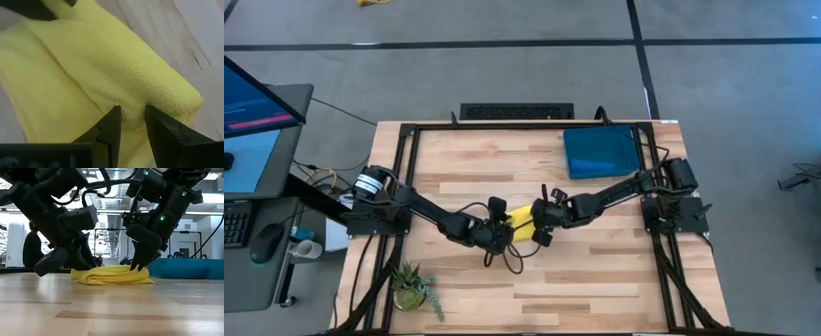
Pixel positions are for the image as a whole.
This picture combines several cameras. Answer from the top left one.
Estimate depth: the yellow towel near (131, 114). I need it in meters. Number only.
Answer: 0.107
